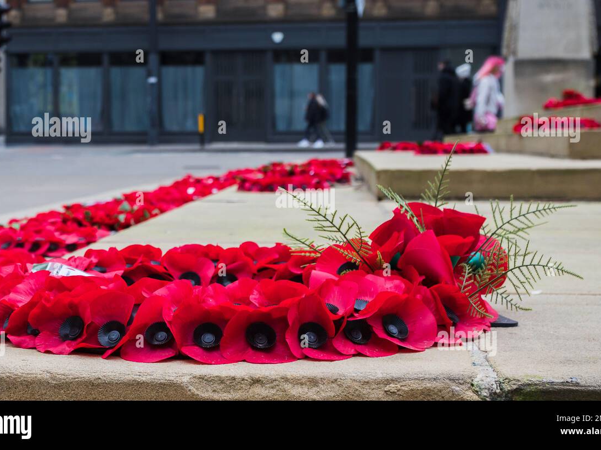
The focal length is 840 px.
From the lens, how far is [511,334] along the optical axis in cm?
228

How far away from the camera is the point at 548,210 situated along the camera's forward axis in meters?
2.43

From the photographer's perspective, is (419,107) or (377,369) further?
(419,107)

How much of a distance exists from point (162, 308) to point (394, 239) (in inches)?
27.1

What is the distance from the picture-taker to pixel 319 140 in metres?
29.0

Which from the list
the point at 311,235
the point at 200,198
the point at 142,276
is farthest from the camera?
the point at 200,198

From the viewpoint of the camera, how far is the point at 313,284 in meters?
2.26

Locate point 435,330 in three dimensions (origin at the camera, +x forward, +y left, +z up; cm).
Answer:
(209, -34, -27)

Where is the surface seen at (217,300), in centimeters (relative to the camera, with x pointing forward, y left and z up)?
(220, 22, -20)

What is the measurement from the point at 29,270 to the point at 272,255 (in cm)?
82

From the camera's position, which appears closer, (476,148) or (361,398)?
(361,398)

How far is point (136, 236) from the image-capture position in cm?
449

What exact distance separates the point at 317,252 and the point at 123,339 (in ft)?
2.36

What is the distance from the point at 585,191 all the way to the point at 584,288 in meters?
3.22

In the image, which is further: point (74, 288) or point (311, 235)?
point (311, 235)

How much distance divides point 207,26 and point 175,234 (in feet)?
88.1

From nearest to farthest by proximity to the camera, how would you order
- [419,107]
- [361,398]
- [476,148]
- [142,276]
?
[361,398]
[142,276]
[476,148]
[419,107]

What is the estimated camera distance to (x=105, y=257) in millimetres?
2873

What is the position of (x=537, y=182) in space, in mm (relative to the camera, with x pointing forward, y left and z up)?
(6010, -1704, 304)

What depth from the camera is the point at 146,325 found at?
2061mm

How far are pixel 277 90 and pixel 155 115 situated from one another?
4473mm

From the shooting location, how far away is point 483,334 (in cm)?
228

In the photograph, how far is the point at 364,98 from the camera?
97.4 feet
